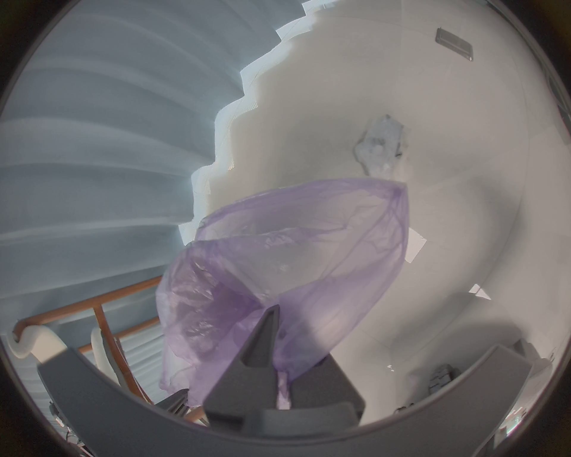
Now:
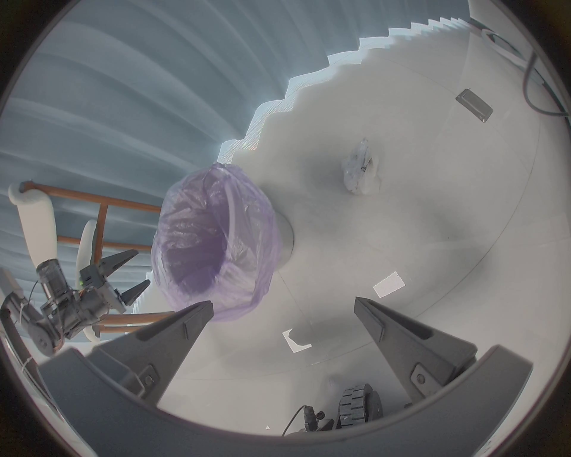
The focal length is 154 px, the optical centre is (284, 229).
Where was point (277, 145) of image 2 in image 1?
[260, 154]
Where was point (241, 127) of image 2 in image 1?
[206, 150]
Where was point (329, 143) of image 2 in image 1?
[326, 130]
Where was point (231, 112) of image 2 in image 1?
[187, 136]
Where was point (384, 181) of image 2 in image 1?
[413, 159]
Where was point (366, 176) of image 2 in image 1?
[400, 162]
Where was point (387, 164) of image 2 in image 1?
[408, 137]
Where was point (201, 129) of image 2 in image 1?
[161, 171]
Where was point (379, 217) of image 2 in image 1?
[422, 205]
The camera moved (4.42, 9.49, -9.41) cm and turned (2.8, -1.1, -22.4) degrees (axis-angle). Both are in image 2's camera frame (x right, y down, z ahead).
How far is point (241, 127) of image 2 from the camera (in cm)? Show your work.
In image 1: (206, 150)
Lens distortion: too large to triangulate
Depth by eye ~ 50.8 cm
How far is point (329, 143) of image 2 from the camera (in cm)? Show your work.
In image 1: (326, 130)
Lens distortion: too large to triangulate
Depth by eye ~ 40.2 cm
